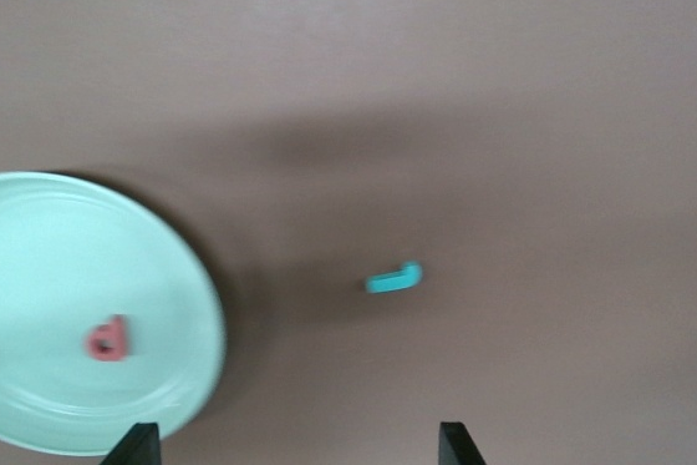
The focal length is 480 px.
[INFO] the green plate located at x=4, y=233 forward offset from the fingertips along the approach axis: 13 cm
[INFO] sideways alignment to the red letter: left: 14 cm
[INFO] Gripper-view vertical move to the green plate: up
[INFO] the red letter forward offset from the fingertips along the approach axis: 16 cm
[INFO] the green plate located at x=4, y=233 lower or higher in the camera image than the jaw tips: higher
